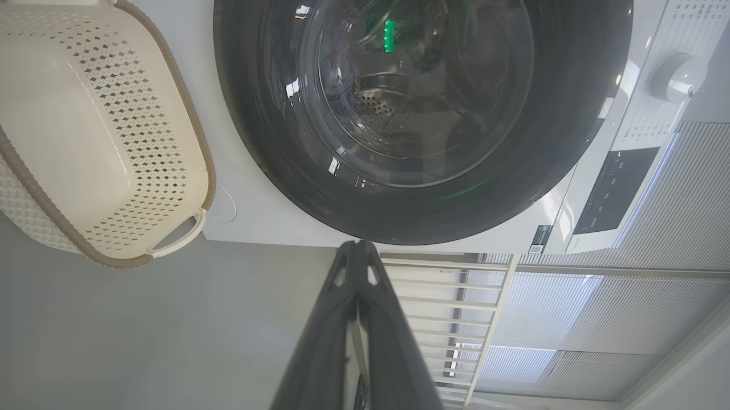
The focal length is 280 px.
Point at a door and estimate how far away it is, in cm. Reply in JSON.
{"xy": [274, 143], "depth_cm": 39.2}
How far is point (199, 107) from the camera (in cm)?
41.9
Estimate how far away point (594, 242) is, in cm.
44.7
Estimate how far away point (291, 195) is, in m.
0.434
